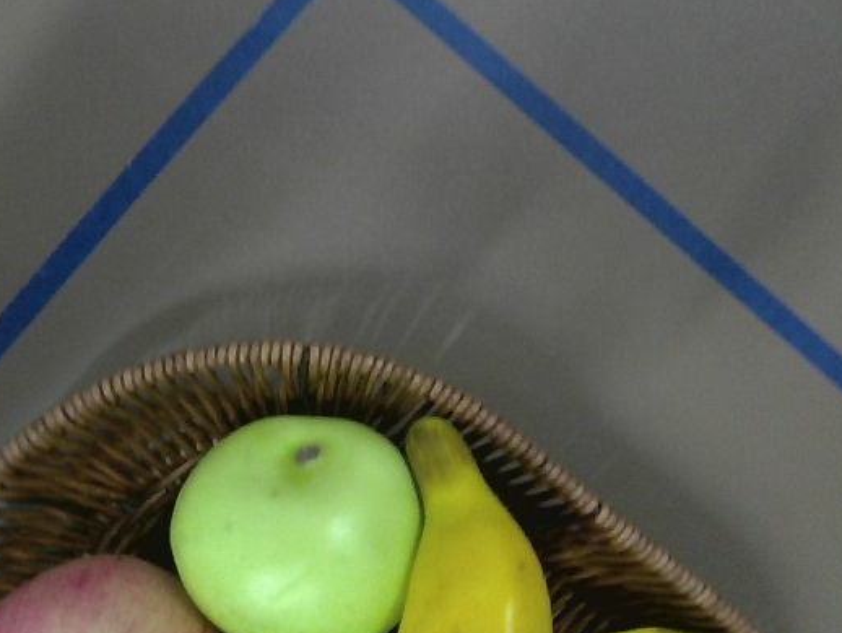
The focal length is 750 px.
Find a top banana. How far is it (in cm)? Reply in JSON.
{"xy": [477, 591], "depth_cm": 18.9}
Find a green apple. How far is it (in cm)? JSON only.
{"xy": [296, 523], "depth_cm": 20.2}
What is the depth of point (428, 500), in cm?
21.4
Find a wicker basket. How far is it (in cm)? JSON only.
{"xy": [86, 482], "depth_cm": 24.9}
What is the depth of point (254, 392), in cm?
24.0
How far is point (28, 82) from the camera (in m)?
0.256
